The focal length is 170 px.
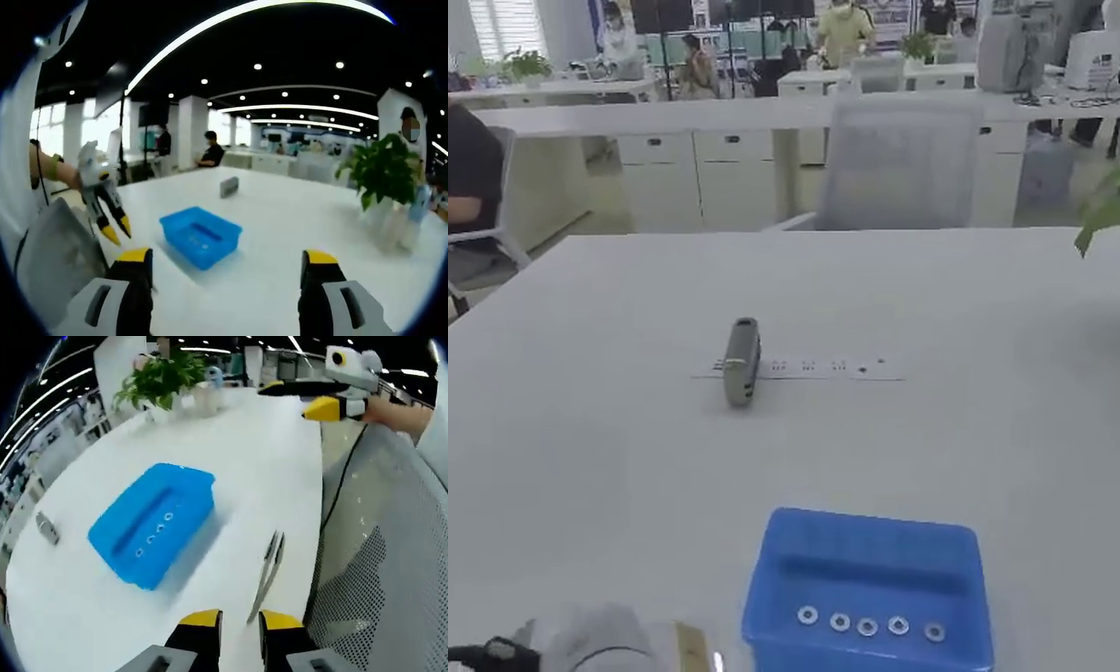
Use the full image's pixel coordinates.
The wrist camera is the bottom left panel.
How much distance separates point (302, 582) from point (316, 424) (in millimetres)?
602

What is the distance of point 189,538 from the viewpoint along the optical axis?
0.214 m

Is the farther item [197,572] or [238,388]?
[238,388]

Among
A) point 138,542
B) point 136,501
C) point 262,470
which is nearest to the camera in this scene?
point 138,542

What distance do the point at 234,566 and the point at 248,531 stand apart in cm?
5.2

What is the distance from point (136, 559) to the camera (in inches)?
7.82

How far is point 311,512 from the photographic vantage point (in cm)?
23.0

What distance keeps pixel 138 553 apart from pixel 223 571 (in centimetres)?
12.3

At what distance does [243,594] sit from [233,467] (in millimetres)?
235

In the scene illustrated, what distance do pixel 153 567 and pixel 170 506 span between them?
0.120 metres

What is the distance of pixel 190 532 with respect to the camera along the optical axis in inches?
8.34

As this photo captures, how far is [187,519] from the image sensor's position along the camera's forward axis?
0.200m

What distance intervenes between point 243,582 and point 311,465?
27.9 cm

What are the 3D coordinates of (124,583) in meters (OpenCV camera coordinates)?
(-0.138, 0.099, 0.178)

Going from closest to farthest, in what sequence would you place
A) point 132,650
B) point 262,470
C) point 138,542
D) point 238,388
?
point 132,650
point 138,542
point 262,470
point 238,388

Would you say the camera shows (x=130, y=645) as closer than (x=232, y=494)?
Yes

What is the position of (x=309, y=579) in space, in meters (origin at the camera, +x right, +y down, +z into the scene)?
(0.098, 0.085, 0.161)

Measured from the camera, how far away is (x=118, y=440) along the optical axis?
0.598 m

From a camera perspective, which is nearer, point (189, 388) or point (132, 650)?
point (132, 650)

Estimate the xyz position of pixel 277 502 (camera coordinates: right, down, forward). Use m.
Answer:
(0.081, -0.003, 0.249)

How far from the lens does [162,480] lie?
0.905 feet

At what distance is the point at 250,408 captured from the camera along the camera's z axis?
0.655m

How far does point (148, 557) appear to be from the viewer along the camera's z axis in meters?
0.149
